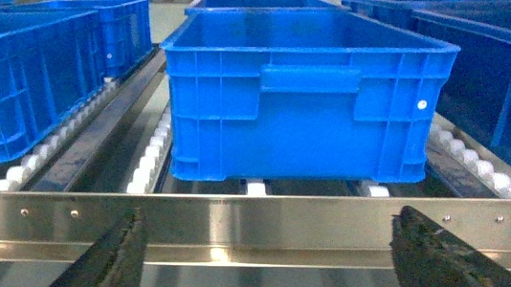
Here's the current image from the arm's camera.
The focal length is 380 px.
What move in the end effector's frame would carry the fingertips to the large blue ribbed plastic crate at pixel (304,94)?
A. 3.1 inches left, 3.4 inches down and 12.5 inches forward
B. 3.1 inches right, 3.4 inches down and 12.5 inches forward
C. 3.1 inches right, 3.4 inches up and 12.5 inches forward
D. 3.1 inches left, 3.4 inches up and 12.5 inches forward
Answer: B.
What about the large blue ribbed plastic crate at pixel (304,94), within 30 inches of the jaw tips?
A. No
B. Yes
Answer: B.
